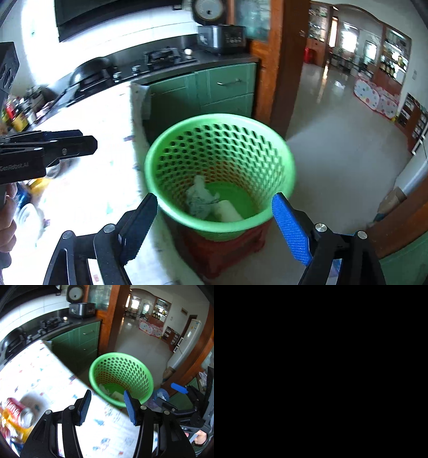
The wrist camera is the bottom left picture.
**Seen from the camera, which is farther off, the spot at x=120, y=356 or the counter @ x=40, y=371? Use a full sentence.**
Of the spot at x=120, y=356 and the counter @ x=40, y=371, the more remote from the camera is the spot at x=120, y=356.

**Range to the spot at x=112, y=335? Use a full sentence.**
From where the picture was taken, the spot at x=112, y=335 is about 105.5 cm away.

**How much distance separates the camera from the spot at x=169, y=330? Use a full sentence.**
By my estimate, the spot at x=169, y=330 is 269.3 cm from the camera.

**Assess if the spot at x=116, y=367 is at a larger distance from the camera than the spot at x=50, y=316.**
No

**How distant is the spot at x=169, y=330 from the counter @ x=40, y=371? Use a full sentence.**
The Euclidean distance from the counter @ x=40, y=371 to the spot at x=169, y=330 measures 440.4 cm.

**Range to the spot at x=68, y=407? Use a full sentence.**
The distance between the lens and the spot at x=68, y=407 is 7.6 cm.

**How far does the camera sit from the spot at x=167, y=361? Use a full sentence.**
The range from the camera to the spot at x=167, y=361 is 190.9 cm.

